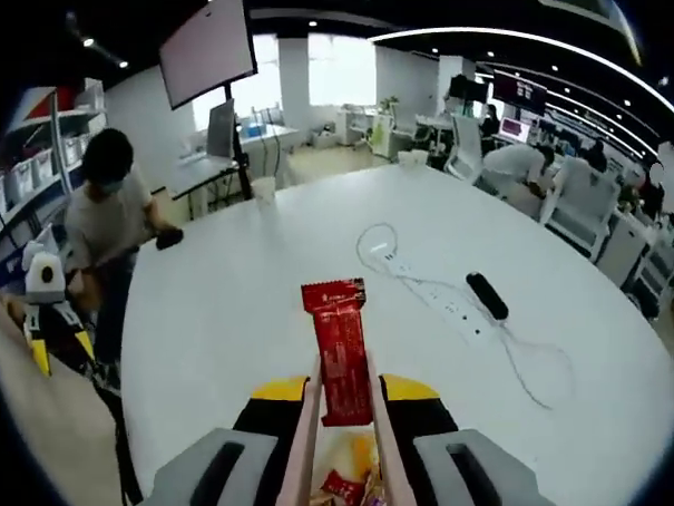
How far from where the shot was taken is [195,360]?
30.1 cm

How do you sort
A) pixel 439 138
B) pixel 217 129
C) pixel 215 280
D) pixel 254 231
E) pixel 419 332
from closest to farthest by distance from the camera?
pixel 419 332 < pixel 215 280 < pixel 254 231 < pixel 217 129 < pixel 439 138

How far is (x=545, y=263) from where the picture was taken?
44.3cm

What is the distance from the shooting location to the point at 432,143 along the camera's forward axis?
314.7 cm

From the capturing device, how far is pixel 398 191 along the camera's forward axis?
75.3 centimetres

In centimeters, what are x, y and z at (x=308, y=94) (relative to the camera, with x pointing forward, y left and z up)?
(401.3, 61.6, 324.9)

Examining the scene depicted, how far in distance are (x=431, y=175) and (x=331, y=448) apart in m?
0.970

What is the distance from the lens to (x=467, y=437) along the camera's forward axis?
45 millimetres

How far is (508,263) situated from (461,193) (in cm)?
39.7

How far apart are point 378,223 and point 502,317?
37.0cm

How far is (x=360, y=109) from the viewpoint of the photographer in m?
4.014

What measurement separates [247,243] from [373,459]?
20.06 inches

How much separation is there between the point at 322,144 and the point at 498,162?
143.01 inches

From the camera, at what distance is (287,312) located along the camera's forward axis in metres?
0.379

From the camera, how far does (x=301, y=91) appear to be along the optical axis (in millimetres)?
3939

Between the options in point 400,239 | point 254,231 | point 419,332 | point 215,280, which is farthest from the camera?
point 254,231

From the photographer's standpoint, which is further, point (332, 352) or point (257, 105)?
point (257, 105)

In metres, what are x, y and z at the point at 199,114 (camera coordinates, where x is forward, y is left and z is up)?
(3.107, 2.411, 2.463)

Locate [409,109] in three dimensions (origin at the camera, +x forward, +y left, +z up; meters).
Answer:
(3.022, -1.077, 2.214)

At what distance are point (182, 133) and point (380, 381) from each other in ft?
15.327

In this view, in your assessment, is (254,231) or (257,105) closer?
(254,231)

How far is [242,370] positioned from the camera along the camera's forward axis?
29.3 cm

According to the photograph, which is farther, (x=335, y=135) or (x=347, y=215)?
(x=335, y=135)
